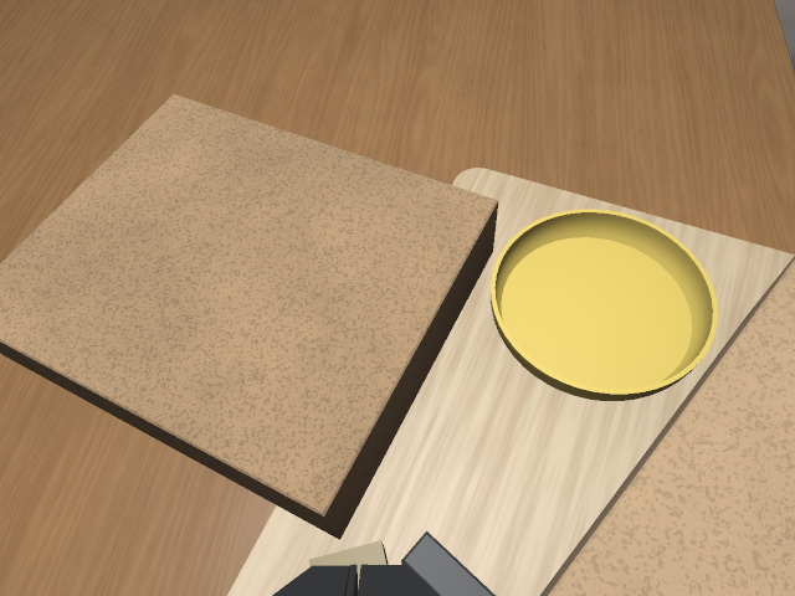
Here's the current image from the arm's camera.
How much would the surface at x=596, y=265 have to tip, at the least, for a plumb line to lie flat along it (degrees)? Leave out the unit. 90
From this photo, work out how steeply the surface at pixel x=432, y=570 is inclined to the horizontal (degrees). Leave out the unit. 0
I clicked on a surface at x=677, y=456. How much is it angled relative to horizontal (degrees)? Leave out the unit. 0
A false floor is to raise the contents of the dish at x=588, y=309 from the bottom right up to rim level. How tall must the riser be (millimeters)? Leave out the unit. 14
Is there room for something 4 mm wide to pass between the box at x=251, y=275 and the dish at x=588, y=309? yes
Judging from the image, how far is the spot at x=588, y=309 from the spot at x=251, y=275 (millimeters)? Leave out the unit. 151
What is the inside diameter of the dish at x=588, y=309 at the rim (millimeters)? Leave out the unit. 91
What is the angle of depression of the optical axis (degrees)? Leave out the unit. 57
